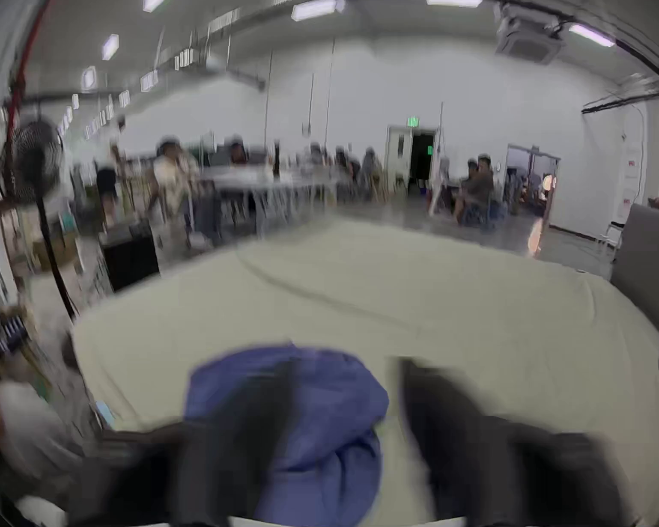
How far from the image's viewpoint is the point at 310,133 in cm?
714.0

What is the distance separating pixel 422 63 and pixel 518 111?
3041 millimetres

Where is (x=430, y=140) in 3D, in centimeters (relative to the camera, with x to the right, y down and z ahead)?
(279.0, -340.1, 580.5)

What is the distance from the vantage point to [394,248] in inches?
41.73

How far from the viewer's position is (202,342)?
17.73 inches

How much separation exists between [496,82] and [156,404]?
8.129m

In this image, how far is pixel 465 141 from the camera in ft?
17.660

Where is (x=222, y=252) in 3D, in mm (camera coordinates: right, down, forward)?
(-414, -40, 884)

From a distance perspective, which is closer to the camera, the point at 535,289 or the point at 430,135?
the point at 535,289

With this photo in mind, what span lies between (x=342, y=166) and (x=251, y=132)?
18.055 ft

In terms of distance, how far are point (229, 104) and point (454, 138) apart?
840.8 cm

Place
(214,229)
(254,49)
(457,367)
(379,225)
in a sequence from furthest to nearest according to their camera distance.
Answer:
(254,49)
(214,229)
(379,225)
(457,367)

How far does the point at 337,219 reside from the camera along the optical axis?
1.486 meters

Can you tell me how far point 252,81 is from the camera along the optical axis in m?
6.573

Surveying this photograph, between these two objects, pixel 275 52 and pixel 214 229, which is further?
pixel 275 52

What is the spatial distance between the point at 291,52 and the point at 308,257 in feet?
29.979

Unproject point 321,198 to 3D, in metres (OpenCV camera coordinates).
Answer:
(-0.181, -1.387, 5.084)

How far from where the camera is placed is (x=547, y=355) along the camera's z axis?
413 mm

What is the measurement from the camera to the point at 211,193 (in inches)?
83.33

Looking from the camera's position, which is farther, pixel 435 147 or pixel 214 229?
pixel 435 147

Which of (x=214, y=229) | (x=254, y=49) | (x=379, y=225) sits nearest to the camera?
(x=379, y=225)

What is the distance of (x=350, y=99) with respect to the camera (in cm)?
624.2

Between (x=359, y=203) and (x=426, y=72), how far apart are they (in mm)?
4619
